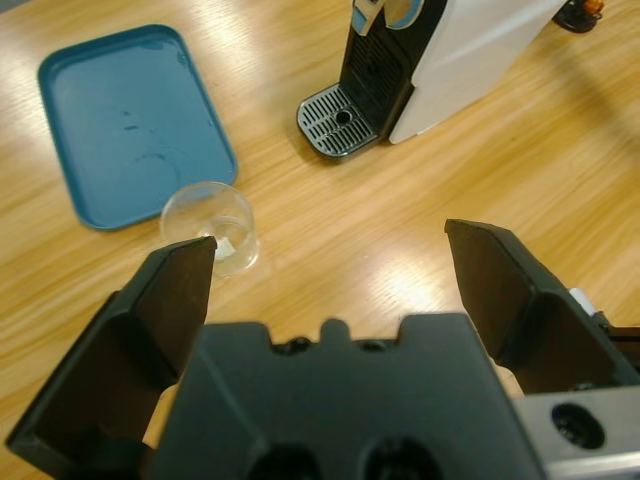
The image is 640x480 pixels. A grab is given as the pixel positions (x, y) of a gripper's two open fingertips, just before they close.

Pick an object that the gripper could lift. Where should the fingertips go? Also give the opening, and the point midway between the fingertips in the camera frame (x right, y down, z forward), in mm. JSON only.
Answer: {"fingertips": [[31, 118], [69, 106]], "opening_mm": 43, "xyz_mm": [-311, -165, 324]}

